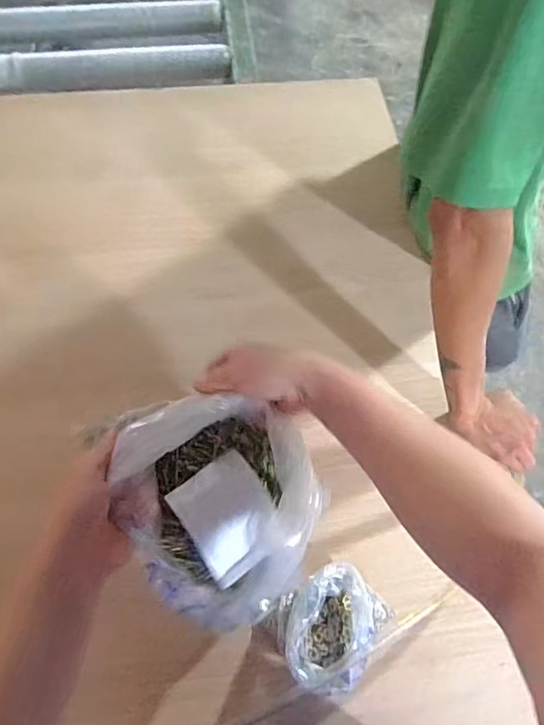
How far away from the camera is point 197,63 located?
3.301 feet

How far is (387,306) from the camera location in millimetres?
725

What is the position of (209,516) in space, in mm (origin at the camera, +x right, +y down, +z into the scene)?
(-55, 135, 446)

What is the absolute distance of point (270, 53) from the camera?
240.3 centimetres

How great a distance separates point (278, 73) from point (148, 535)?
2.432 m

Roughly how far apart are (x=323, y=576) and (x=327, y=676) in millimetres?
87

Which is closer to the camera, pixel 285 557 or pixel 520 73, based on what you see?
pixel 520 73

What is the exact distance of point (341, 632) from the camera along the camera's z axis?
51.3 cm

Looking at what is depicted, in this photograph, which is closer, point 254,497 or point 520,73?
point 520,73

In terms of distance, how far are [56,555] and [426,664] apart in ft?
1.290

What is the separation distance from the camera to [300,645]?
48.4 cm

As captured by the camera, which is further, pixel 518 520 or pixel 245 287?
pixel 245 287

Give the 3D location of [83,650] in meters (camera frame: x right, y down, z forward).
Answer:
(-0.138, 0.211, 0.373)

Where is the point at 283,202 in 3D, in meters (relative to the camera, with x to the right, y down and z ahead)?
(0.017, -0.249, 0.792)

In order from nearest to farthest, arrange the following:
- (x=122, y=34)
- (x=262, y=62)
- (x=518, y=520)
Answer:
(x=518, y=520) < (x=122, y=34) < (x=262, y=62)

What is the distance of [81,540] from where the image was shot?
0.383m

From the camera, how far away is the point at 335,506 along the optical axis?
589 mm

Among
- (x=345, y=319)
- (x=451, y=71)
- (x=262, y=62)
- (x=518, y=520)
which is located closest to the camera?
(x=518, y=520)

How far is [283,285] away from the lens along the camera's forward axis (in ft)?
2.364

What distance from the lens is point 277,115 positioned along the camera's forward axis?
39.04 inches

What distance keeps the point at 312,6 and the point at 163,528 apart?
2.550 meters

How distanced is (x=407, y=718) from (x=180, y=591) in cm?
28.1

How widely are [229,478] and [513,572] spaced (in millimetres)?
241
